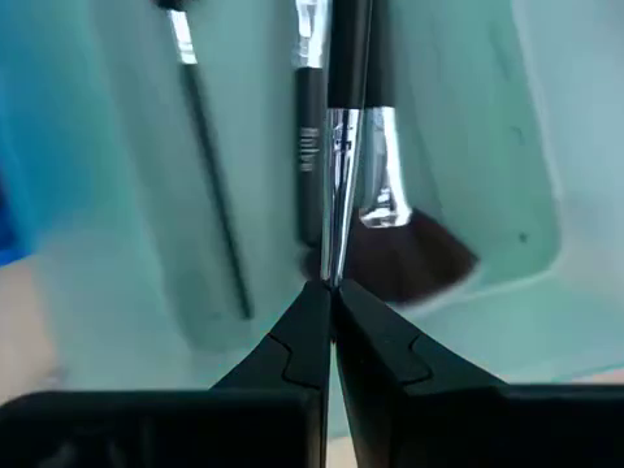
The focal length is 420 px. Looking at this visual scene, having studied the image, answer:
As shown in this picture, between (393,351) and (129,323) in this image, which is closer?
(393,351)

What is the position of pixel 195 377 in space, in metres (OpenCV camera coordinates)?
(-0.050, 0.062, 0.180)

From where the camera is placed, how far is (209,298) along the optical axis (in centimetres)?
17.8

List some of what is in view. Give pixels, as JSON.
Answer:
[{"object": "thin brush", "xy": [343, 143]}]

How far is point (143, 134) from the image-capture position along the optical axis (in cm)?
17.2

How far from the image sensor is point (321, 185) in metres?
0.165

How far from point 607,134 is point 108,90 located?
20.9 cm

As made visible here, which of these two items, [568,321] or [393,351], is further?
[568,321]

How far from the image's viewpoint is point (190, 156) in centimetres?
17.4

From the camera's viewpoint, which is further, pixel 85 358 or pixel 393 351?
pixel 85 358

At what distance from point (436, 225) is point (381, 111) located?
0.166ft

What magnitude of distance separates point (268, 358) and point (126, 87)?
0.485 feet

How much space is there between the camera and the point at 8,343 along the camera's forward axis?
0.577 ft

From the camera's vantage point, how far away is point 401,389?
2.44 inches

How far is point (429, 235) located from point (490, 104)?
2.44 inches

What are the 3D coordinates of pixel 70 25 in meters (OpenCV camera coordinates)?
(-0.099, -0.085, 0.168)

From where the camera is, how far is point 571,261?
182 millimetres

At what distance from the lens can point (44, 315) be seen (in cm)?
17.6
